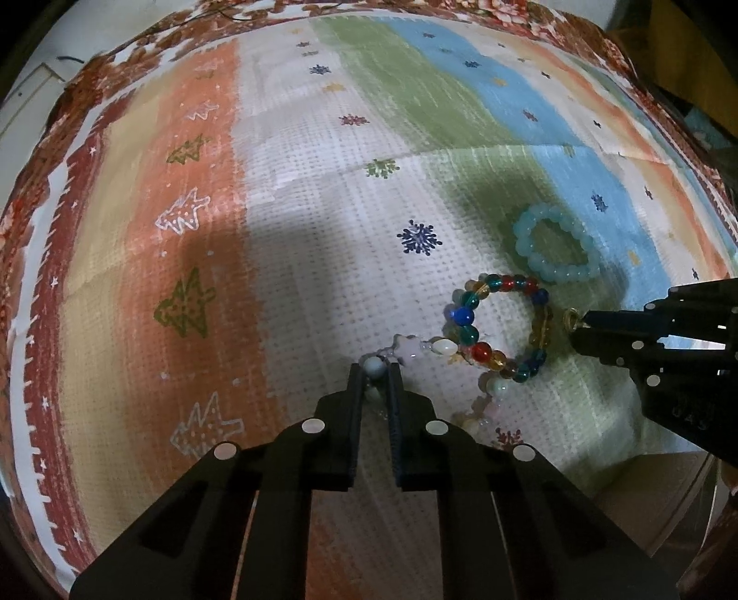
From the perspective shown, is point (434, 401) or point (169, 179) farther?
point (169, 179)

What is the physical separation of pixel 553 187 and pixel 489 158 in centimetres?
5.8

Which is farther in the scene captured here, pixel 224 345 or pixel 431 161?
pixel 431 161

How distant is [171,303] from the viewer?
127 mm

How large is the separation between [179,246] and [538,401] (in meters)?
0.22

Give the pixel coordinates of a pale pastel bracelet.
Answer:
(442, 349)

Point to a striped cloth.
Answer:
(323,184)

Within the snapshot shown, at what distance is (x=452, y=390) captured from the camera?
12.2 centimetres

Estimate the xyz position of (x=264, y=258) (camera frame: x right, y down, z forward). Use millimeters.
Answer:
(-57, -24, 139)

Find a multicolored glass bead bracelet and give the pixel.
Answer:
[501,324]

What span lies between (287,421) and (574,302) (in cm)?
17.3

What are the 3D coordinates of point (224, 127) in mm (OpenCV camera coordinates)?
(-122, -145, 175)

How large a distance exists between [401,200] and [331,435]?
0.13 m

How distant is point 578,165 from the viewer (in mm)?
191

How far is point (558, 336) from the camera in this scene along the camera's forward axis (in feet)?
0.45

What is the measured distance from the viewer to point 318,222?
148 millimetres

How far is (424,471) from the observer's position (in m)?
0.06

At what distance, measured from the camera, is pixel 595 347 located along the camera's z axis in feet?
0.39

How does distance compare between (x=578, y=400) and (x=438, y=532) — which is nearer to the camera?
(x=438, y=532)

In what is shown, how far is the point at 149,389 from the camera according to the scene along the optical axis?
0.359 ft
